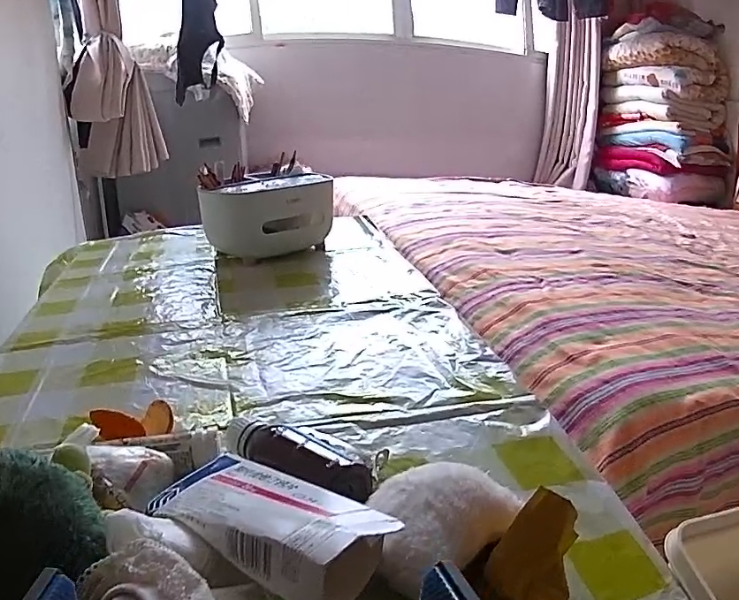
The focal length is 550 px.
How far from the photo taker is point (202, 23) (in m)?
1.775

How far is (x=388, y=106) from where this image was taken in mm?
2763

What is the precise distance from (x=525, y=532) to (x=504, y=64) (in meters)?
3.057

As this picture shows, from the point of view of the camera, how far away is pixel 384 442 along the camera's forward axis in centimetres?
39.6

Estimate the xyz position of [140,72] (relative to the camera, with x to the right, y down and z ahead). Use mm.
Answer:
(-719, -820, 1636)

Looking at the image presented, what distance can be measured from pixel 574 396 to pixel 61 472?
0.451 m

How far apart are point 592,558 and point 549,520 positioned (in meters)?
0.085

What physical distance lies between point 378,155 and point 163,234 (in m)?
1.991

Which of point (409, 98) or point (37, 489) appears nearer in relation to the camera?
point (37, 489)

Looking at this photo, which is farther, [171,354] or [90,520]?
[171,354]

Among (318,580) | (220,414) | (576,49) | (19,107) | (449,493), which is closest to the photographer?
(318,580)

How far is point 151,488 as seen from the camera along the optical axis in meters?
0.290

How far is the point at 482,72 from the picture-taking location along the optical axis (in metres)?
2.821

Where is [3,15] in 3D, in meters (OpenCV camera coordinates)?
(-0.785, -0.749, 0.953)

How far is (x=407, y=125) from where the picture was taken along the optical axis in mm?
2824

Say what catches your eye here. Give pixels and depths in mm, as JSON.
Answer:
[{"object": "crumpled yellow-brown wrapper", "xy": [532, 561], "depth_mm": 241}, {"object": "dark bottle", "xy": [302, 451], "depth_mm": 311}, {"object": "white medicine box", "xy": [276, 526], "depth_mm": 210}, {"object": "striped bed", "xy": [691, 349], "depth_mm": 577}, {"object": "white organiser", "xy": [267, 216], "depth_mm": 792}]

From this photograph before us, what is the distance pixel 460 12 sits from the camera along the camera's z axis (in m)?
2.720

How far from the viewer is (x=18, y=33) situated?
1.056 meters
